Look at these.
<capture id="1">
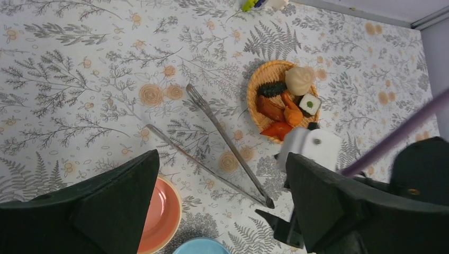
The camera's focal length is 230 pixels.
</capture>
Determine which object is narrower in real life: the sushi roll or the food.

sushi roll

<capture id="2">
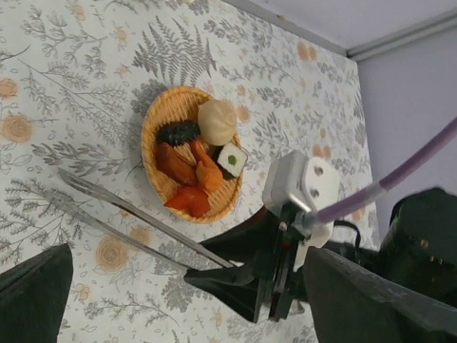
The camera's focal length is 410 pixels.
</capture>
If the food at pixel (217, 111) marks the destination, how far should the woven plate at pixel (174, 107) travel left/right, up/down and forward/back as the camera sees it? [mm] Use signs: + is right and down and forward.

(54, 5, 5)

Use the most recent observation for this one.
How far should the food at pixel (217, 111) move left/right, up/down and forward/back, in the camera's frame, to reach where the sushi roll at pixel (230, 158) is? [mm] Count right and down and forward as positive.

(20, 55, 35)

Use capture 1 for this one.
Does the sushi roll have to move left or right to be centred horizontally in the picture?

left

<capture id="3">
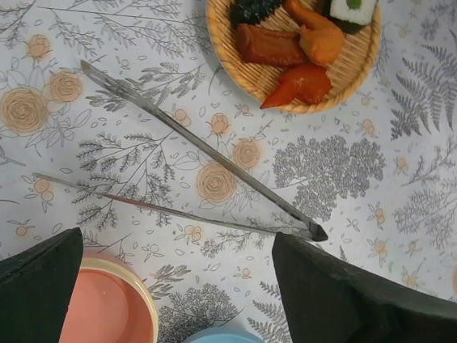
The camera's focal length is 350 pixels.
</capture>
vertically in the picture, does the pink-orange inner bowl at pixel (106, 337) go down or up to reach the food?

up

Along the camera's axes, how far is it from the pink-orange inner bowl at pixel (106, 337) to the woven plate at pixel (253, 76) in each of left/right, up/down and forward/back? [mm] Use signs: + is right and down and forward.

(134, -238, 6)

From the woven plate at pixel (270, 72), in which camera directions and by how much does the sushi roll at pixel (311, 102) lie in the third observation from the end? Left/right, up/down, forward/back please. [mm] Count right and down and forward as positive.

(87, 61, 6)

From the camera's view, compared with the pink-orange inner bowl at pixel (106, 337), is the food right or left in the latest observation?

right

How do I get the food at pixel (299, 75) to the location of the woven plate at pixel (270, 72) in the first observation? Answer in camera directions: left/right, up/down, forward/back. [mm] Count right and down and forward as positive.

(-55, -10, 18)

